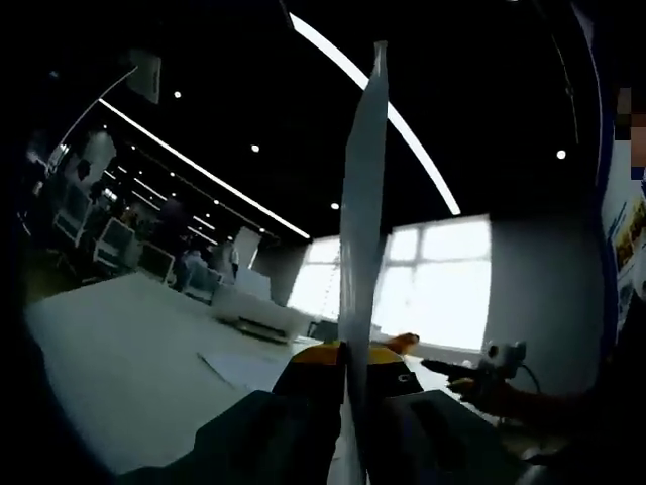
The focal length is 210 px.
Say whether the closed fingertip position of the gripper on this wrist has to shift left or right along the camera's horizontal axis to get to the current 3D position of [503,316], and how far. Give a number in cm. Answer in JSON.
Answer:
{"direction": "right", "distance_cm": 175.5}

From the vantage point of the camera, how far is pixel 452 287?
2.391 metres

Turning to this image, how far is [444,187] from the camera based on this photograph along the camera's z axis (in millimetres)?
2147

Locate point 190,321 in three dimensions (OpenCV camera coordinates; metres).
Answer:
(-0.435, 0.222, 0.463)

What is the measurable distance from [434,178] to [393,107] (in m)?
0.935

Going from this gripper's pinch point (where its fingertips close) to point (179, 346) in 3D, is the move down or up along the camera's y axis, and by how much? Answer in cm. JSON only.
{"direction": "down", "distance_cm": 13.6}

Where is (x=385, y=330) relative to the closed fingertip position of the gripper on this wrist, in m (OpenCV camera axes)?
(0.591, 1.162, 2.641)

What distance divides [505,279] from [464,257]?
0.652 metres

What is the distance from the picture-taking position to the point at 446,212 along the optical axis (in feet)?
9.724

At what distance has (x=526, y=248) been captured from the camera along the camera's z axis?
1.839 meters

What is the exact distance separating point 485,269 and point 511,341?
94.9 centimetres

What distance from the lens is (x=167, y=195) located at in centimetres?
441.5

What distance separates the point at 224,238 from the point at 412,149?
18.672ft

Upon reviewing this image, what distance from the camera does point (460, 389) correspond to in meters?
0.250

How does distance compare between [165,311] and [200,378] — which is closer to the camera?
[200,378]

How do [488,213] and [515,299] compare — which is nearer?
[515,299]

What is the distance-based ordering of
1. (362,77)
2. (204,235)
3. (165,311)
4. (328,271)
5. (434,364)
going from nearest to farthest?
(434,364)
(165,311)
(362,77)
(328,271)
(204,235)

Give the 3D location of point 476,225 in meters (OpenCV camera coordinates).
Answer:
(1.832, -0.246, 2.499)

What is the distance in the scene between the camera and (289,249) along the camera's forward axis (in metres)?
5.909

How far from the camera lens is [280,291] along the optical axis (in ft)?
17.050

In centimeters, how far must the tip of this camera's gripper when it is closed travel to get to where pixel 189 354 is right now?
33.3

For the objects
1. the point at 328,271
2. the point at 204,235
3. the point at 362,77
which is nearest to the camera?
the point at 362,77

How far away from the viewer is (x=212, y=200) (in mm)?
4776

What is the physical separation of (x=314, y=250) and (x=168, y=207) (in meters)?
3.390

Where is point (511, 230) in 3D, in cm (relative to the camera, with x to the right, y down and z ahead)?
(213.4, -16.4, 208.2)

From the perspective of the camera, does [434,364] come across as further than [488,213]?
No

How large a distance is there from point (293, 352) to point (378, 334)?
7.008 feet
